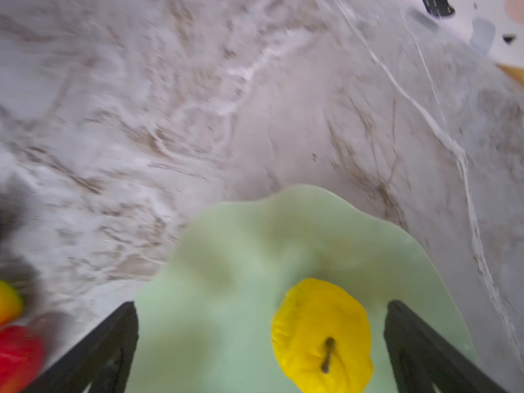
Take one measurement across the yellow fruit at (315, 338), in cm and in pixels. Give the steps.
True size ≈ 6.3 cm
Opposite edges: (271, 338), (371, 338)
Size in the image = 371 - 271 = 100 px
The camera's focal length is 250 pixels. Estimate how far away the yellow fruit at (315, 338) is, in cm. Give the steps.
Distance = focal length × true size / size in the image = 250 × 6.3 / 100 = 15.8 cm
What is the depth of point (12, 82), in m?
0.243
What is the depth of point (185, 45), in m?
0.271
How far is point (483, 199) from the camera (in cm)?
25.7
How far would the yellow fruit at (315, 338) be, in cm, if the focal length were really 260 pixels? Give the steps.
Distance = focal length × true size / size in the image = 260 × 6.3 / 100 = 16.4 cm
